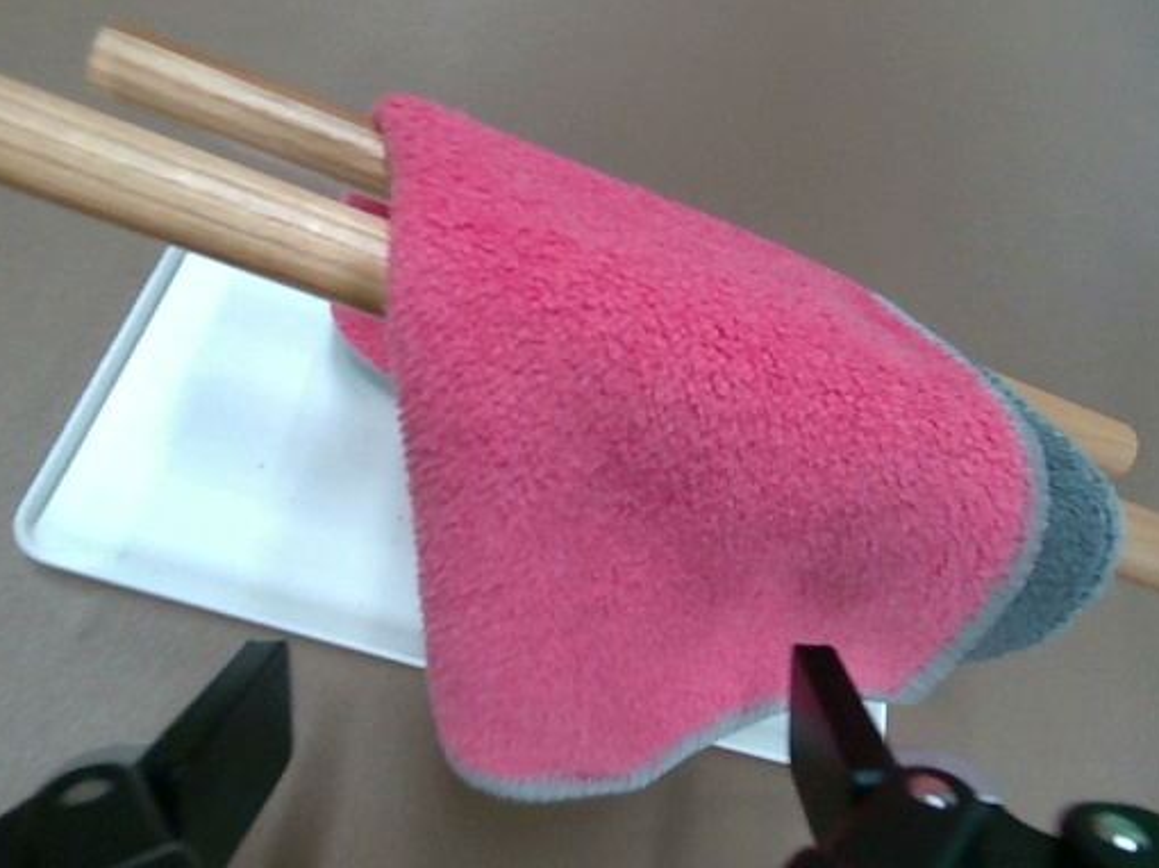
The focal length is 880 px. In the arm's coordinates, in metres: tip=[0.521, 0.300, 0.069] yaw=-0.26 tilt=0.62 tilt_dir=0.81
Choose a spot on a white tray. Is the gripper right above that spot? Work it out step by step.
White tray: pixel (219, 476)
Spot straight below the gripper: (542, 665)
Gap right in the picture ≈ -0.068 m
Gap up in the picture ≈ 0.053 m
Picture right, in the arm's axes = (cos(yaw), sin(yaw)) = (cos(-0.26), sin(-0.26)) = (0.966, -0.257)
Picture up, in the arm's axes = (-sin(yaw), cos(yaw)) = (0.257, 0.966)
Move = gap right × picture right + gap up × picture up = -0.068 × (0.966, -0.257) + 0.053 × (0.257, 0.966) = (-0.052, 0.069) m
Target = tip + move = (0.521, 0.300) + (-0.052, 0.069) = (0.469, 0.369) m
Length of the move = √((-0.052)² + 0.069²) = 0.086 m
Lined up (within 0.02 m)? 0.086 ≥ 0.02, so no
